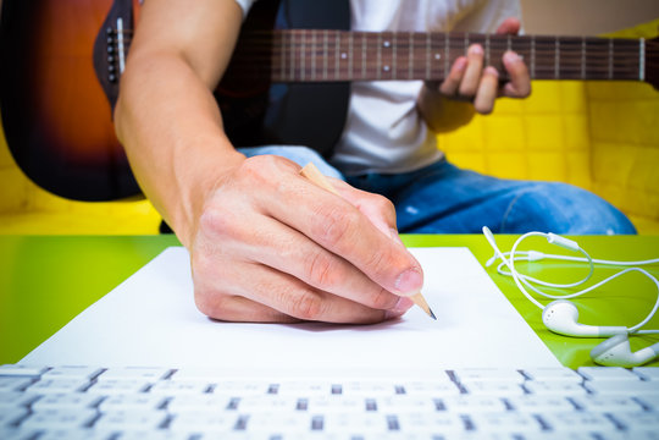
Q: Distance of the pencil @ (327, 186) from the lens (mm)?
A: 359 millimetres
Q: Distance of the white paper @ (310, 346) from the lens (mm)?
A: 336 millimetres
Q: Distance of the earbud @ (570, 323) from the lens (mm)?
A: 341 millimetres
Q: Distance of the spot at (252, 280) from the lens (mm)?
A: 349 millimetres
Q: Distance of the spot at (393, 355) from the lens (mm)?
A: 325 millimetres
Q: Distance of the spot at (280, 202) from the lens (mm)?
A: 333 millimetres
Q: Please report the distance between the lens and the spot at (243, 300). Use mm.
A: 361 millimetres
